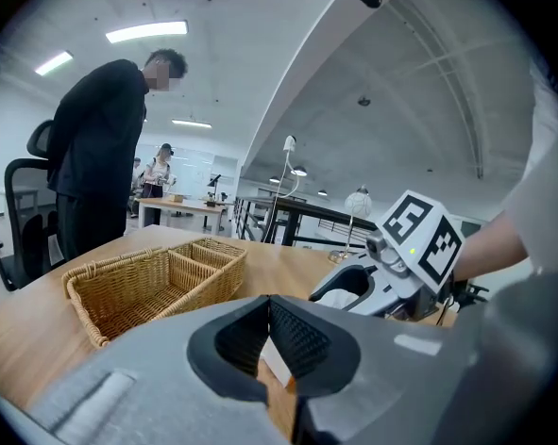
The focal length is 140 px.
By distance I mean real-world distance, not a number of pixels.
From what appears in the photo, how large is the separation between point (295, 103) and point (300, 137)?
1511 millimetres

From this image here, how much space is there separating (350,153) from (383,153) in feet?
3.71

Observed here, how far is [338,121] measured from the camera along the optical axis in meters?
3.15

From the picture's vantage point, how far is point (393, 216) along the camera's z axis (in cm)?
15.1

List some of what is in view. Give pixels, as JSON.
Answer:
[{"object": "wicker basket", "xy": [201, 282]}]

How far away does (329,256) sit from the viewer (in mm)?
733

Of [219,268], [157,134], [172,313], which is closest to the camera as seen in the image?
[172,313]

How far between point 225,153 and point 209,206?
375.3cm

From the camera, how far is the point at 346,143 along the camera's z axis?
13.438 feet

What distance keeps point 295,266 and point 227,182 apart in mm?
5212

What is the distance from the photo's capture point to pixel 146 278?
0.17 m

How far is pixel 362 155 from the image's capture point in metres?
4.49

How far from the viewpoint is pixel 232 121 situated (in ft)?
13.55

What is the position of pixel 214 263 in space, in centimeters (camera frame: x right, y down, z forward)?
(-13.6, 8.8, 27.9)

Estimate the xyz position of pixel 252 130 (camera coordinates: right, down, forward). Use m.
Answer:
(-0.911, -3.333, 4.590)

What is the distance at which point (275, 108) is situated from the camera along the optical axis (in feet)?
4.96

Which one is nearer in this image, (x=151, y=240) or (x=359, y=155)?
(x=151, y=240)

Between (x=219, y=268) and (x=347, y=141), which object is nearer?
(x=219, y=268)
